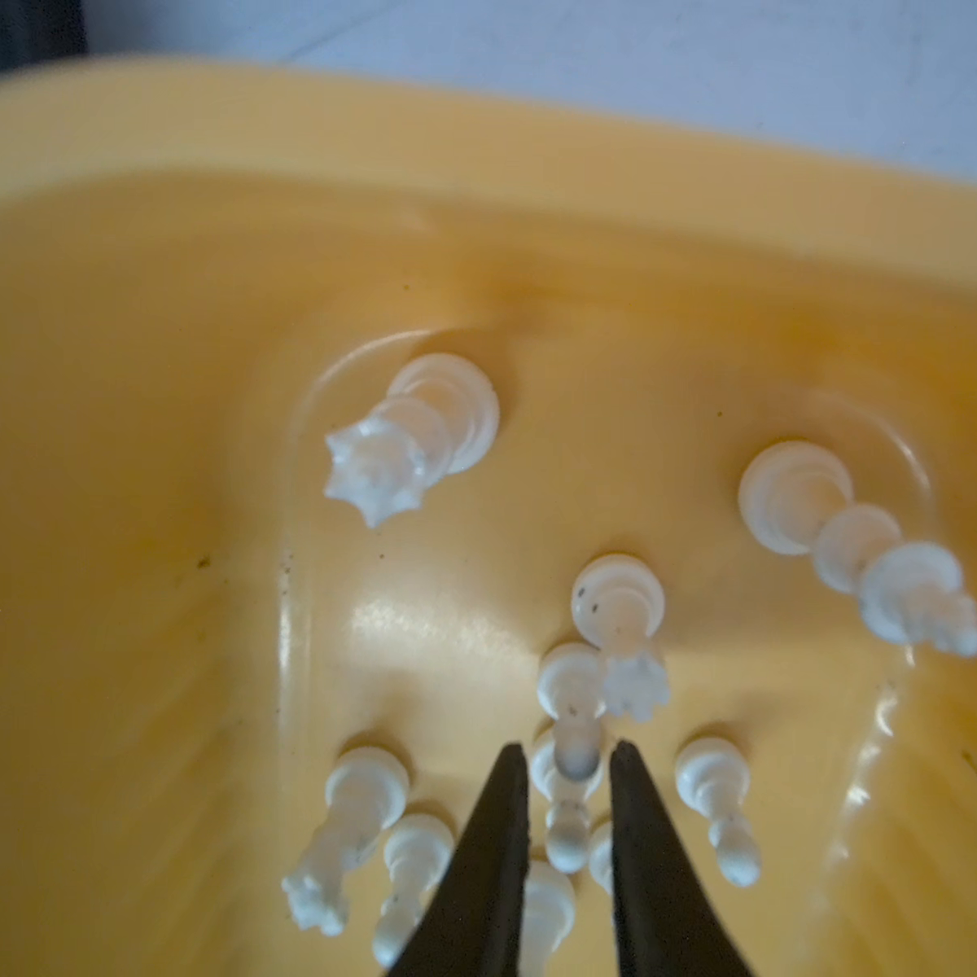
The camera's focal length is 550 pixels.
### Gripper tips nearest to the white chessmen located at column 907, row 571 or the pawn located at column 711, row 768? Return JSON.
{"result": "pawn"}

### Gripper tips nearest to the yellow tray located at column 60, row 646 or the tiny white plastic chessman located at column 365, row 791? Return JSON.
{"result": "tiny white plastic chessman"}

